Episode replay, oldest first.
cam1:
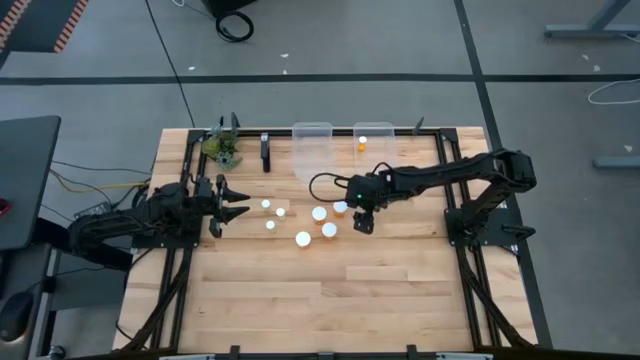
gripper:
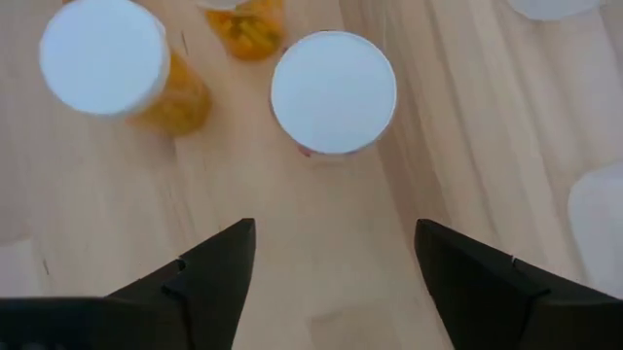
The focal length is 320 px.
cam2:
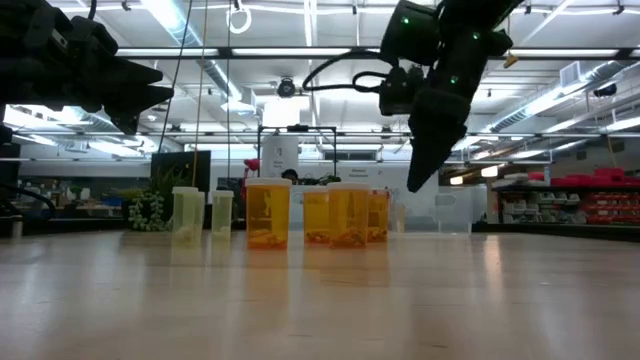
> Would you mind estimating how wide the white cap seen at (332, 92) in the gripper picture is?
45 mm wide.
